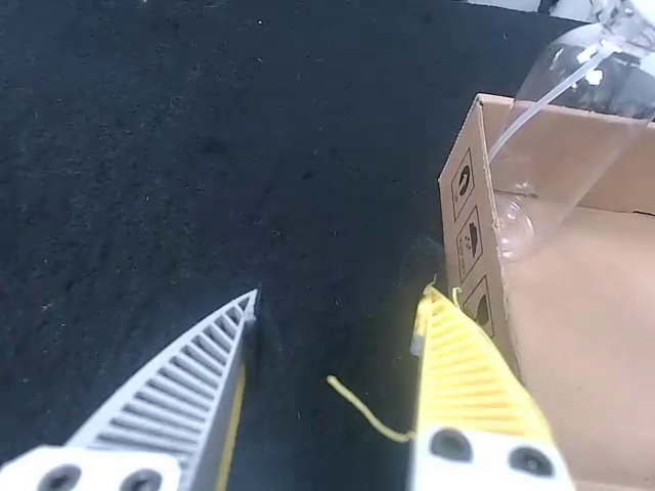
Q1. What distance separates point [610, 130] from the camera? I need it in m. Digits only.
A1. 0.164

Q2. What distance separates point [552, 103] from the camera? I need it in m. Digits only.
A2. 0.167

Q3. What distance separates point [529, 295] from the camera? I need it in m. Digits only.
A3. 0.200

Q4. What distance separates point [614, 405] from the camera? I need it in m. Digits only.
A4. 0.175

